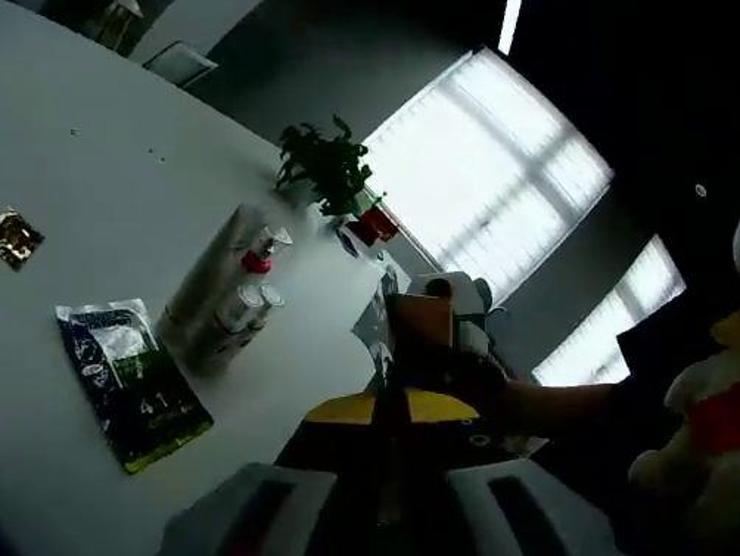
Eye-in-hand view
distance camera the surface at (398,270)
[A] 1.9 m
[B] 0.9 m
[A] 1.9 m
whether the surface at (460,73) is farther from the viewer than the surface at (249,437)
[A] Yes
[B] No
[A] Yes
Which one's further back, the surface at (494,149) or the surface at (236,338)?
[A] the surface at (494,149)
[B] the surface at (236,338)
[A] the surface at (494,149)
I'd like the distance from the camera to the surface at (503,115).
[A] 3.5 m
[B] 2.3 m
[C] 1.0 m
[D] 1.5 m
[B] 2.3 m
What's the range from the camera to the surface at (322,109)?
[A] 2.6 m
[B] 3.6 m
[A] 2.6 m
